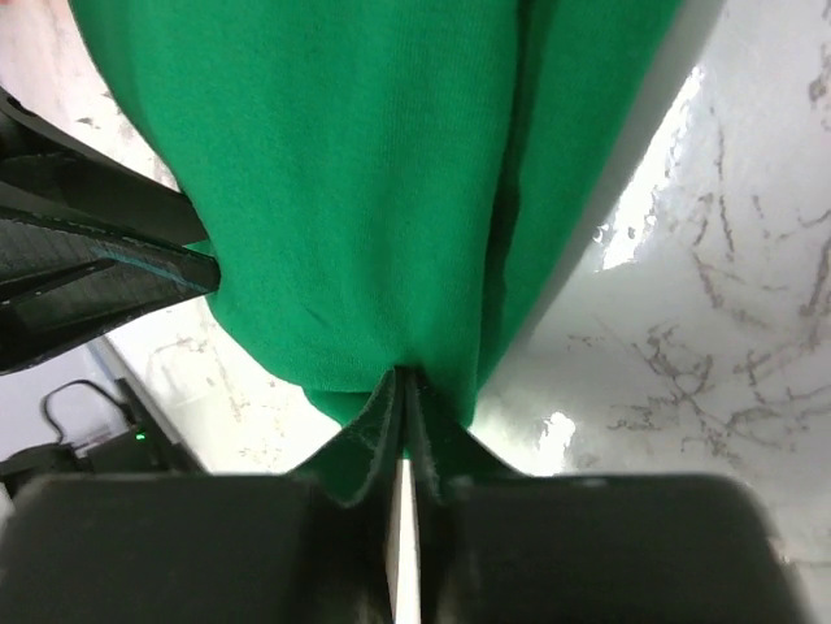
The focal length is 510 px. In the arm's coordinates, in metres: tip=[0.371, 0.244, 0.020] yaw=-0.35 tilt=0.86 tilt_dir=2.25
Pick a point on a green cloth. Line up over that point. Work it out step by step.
Green cloth: pixel (387, 161)
Where the gripper would land: (437, 366)
Offset right in the picture ≈ -0.001 m
Offset up in the picture ≈ 0.064 m
Picture right, in the arm's axes = (cos(yaw), sin(yaw)) = (cos(-0.35), sin(-0.35)) = (0.939, -0.343)
Picture up, in the arm's axes = (-sin(yaw), cos(yaw)) = (0.343, 0.939)
Move = offset right * picture right + offset up * picture up = -0.001 * (0.939, -0.343) + 0.064 * (0.343, 0.939) = (0.021, 0.060) m
Target = tip + move = (0.371, 0.244) + (0.021, 0.060) = (0.392, 0.304) m
Distance to move = sqrt(0.021^2 + 0.060^2) = 0.064 m
Already lined up (within 0.02 m)? 0.064 >= 0.02, so no
